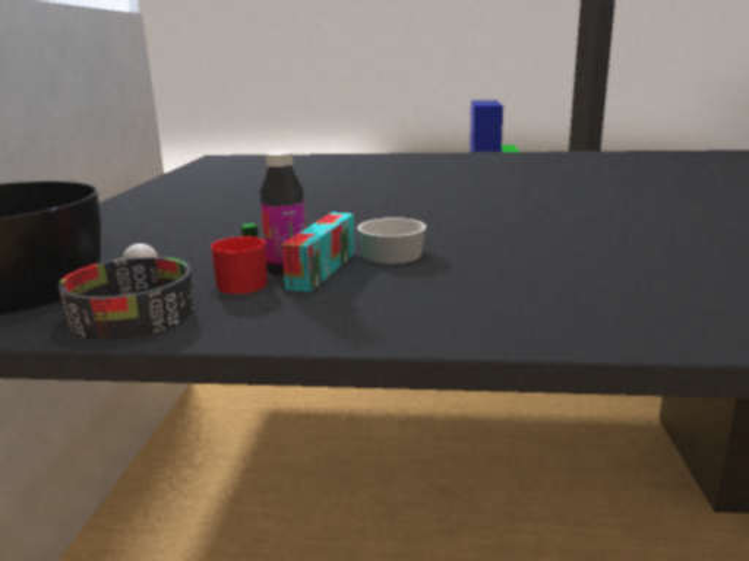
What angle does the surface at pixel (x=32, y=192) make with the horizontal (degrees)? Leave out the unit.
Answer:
87
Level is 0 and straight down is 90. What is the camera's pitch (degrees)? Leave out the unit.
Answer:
20
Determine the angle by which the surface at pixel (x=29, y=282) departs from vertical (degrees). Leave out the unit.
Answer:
11
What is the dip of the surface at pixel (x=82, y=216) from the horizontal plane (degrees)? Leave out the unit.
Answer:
87
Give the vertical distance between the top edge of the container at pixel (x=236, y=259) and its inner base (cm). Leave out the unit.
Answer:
5
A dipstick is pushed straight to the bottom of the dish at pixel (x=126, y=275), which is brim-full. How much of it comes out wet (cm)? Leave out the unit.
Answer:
4
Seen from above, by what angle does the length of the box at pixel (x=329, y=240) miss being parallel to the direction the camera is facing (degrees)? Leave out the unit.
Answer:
19
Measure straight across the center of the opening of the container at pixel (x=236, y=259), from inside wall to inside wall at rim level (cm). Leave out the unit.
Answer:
6
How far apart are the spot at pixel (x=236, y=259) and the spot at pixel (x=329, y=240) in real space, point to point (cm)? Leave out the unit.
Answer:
11
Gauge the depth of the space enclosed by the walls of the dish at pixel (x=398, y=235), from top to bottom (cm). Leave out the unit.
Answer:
3
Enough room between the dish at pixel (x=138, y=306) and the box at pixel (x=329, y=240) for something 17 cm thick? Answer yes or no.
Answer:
no
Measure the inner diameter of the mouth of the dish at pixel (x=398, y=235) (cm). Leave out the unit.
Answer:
8
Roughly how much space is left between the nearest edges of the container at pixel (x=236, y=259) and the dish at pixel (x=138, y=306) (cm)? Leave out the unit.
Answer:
3
